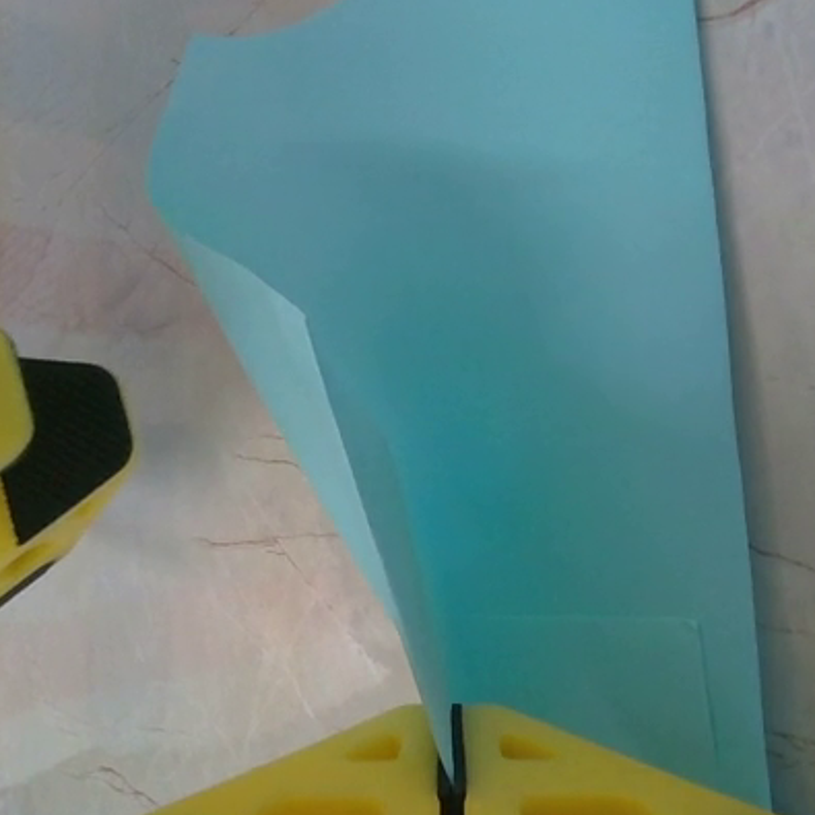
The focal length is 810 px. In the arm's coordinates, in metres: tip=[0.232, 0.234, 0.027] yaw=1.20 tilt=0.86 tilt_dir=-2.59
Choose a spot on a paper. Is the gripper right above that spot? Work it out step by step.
Paper: pixel (434, 199)
Where the gripper would land: (543, 711)
Offset right in the image ≈ -0.018 m
Offset up in the image ≈ 0.072 m
Image right, in the arm's axes = (cos(yaw), sin(yaw)) = (cos(1.20), sin(1.20)) = (0.362, 0.932)
Image up, in the arm's axes = (-sin(yaw), cos(yaw)) = (-0.932, 0.362)
Move = offset right × image right + offset up × image up = -0.018 × (0.362, 0.932) + 0.072 × (-0.932, 0.362) = (-0.074, 0.009) m
New position = tip + move = (0.232, 0.234) + (-0.074, 0.009) = (0.158, 0.243) m
Length of the move = √((-0.074)² + 0.009²) = 0.075 m
Lined up (within 0.02 m)? 0.075 ≥ 0.02, so no
